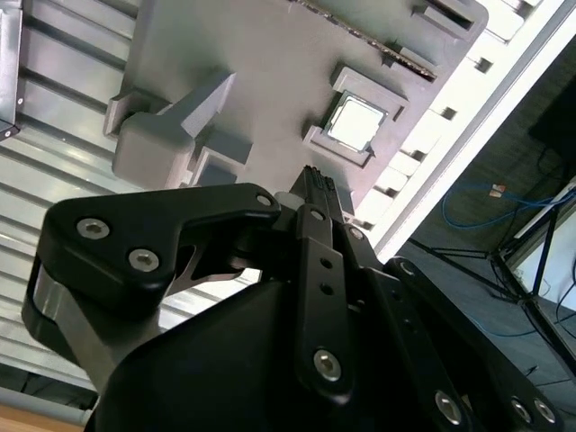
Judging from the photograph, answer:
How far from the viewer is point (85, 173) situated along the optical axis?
0.322 m

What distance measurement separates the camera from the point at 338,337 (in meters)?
0.072

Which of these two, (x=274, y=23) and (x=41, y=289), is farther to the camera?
(x=274, y=23)

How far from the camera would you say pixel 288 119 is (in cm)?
28.1

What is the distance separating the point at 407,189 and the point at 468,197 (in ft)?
3.626

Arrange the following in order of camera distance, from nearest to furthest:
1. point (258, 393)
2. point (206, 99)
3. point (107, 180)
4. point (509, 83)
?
point (258, 393)
point (206, 99)
point (509, 83)
point (107, 180)

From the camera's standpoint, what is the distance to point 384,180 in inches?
12.26

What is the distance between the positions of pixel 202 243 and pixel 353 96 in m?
0.196

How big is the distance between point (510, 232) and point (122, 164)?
149.7 centimetres

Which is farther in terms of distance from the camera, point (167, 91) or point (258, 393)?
point (167, 91)

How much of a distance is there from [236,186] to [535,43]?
0.262 m

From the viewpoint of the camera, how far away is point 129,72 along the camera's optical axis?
0.269m

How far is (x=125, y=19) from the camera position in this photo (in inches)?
10.02

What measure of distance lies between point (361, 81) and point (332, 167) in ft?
0.246

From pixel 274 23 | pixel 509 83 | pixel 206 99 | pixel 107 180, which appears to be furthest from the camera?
pixel 107 180

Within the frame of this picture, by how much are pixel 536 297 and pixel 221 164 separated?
3.671 feet

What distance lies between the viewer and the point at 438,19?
219 millimetres

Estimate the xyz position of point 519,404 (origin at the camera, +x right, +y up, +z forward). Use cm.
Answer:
(5.2, -4.3, 7.9)

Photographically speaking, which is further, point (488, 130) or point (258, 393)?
point (488, 130)

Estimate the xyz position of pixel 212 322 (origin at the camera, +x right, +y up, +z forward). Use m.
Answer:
(-0.015, -0.022, 0.071)

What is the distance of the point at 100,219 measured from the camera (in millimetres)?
78

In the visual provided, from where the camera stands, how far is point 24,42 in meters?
0.265

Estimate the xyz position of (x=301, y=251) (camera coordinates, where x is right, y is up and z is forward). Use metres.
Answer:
(0.004, -0.010, 0.096)
